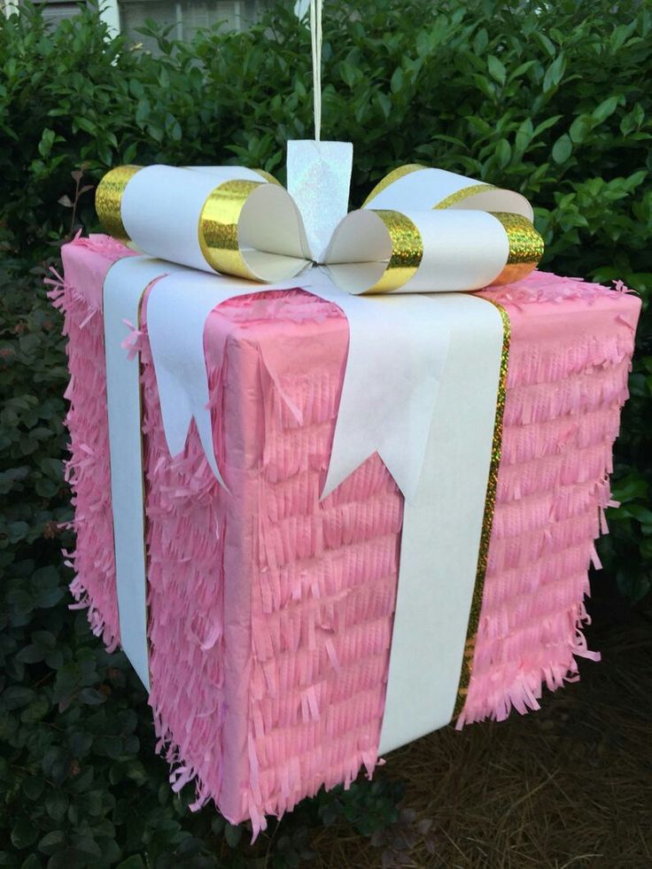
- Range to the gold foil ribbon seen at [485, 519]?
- about 29.8 in
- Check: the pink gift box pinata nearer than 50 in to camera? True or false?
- true
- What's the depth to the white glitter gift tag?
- about 30.9 in
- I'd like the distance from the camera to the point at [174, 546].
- about 29.1 in
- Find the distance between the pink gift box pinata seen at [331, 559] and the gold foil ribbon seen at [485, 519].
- about 4.5 in
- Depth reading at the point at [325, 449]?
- about 26.4 in
